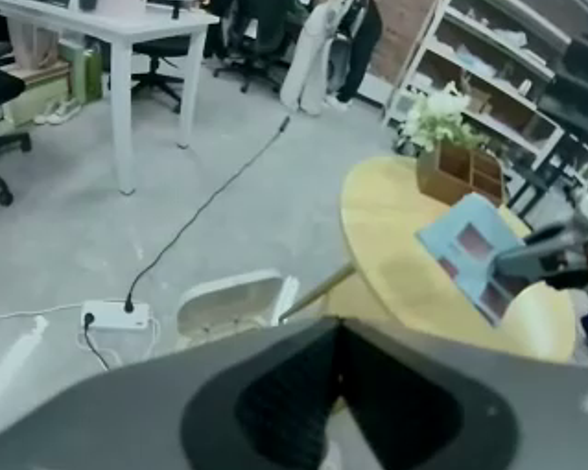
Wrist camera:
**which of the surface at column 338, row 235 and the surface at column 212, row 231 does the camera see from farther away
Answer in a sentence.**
Between the surface at column 338, row 235 and the surface at column 212, row 231, the more distant from the lens is the surface at column 338, row 235.

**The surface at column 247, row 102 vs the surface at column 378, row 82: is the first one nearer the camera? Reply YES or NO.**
YES

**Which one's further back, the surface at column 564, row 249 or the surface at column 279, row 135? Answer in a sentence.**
Checking the surface at column 564, row 249 against the surface at column 279, row 135, the farther from the camera turns out to be the surface at column 279, row 135.

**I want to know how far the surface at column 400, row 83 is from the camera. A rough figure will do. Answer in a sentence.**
Measured from the camera, the surface at column 400, row 83 is 2.8 m away.

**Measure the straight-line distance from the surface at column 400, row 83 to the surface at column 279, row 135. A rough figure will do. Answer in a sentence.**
The distance of the surface at column 400, row 83 from the surface at column 279, row 135 is about 1.9 m.

